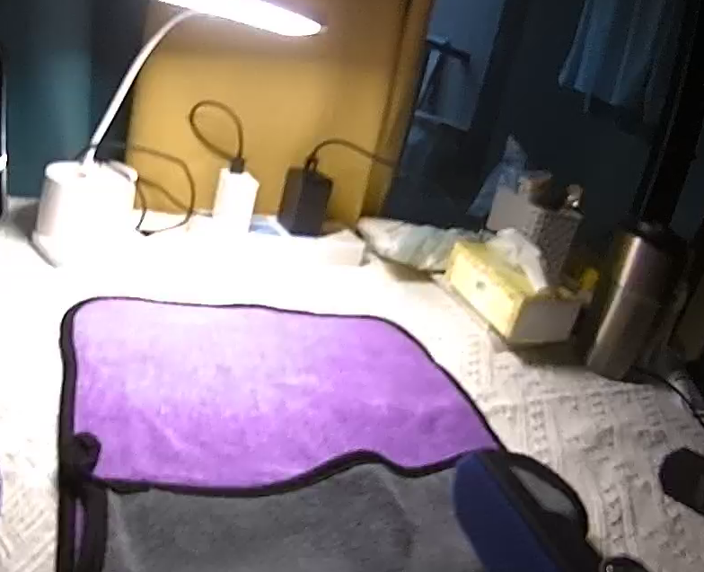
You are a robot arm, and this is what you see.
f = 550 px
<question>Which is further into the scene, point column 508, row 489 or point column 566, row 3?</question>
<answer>point column 566, row 3</answer>
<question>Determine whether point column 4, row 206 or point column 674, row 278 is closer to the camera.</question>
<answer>point column 4, row 206</answer>
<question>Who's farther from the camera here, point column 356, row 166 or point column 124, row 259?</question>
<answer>point column 356, row 166</answer>
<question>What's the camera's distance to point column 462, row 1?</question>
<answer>239.1 centimetres</answer>
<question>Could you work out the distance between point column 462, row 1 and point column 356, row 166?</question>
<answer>222.4 centimetres</answer>
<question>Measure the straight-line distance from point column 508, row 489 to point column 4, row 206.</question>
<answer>48.9 centimetres</answer>
